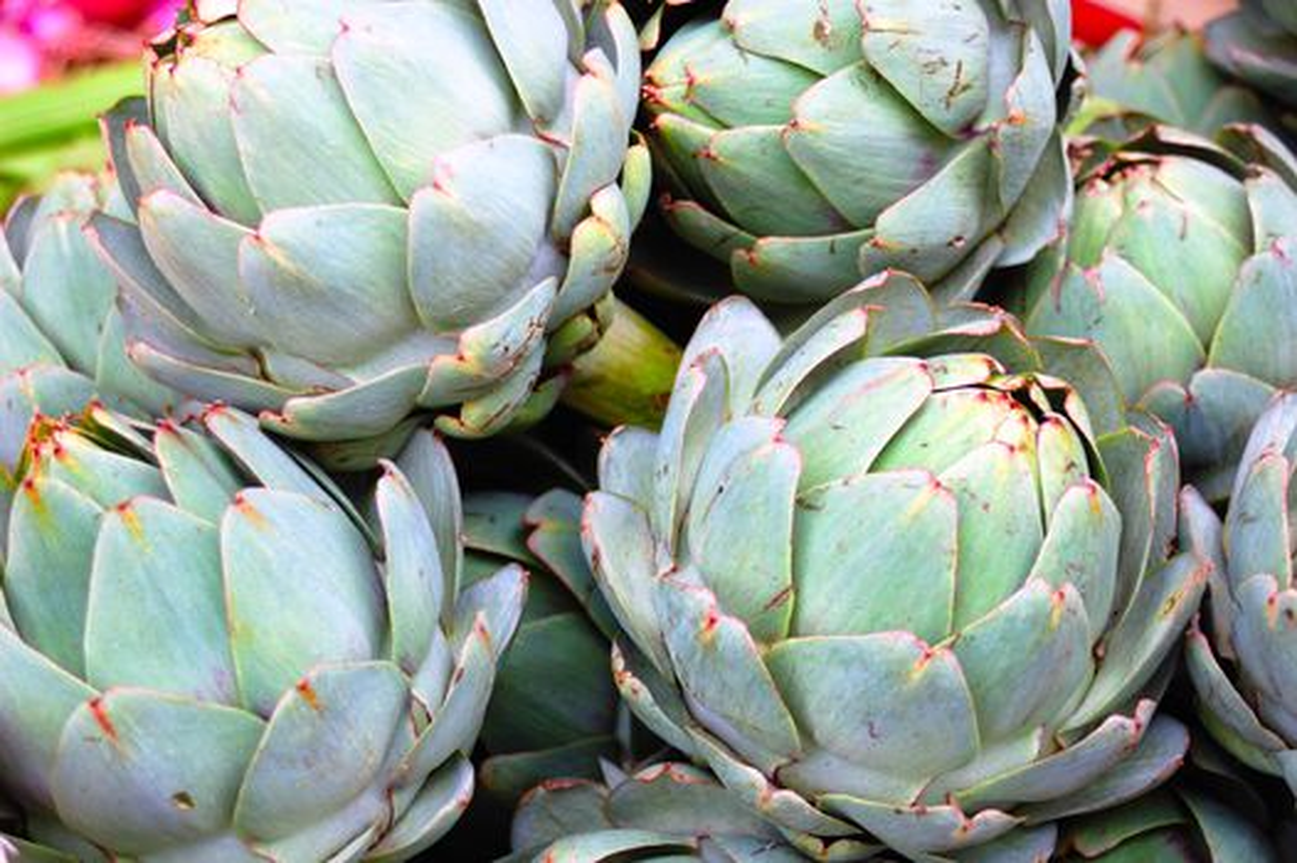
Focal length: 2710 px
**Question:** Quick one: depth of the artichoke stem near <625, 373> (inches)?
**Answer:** 20.4in

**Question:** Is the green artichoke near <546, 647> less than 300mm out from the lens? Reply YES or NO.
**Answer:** NO

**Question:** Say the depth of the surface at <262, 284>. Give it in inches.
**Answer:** 17.5in

